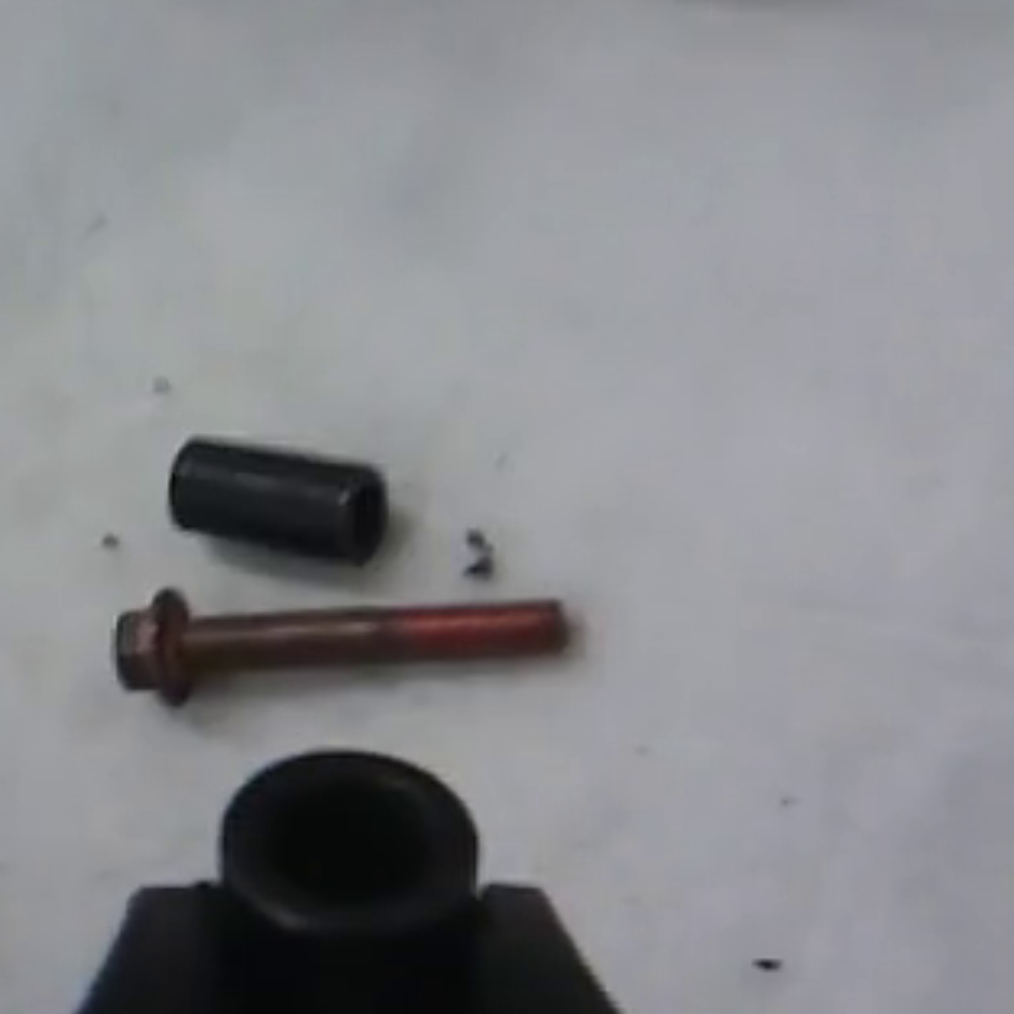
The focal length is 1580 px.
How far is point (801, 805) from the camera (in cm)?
23.5
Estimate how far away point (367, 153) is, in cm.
29.6
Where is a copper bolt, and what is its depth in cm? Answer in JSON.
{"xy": [166, 646], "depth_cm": 26.4}
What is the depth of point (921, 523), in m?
0.243
